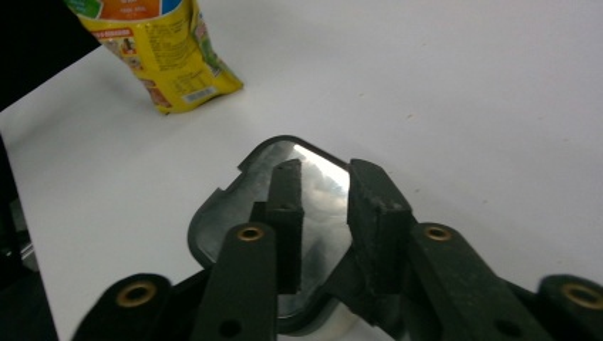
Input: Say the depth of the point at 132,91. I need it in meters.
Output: 0.372 meters
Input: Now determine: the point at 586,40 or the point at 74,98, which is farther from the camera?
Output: the point at 74,98
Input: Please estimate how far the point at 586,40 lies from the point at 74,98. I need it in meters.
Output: 0.540 meters
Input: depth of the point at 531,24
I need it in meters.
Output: 0.269 meters
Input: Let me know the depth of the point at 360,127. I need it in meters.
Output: 0.256 meters
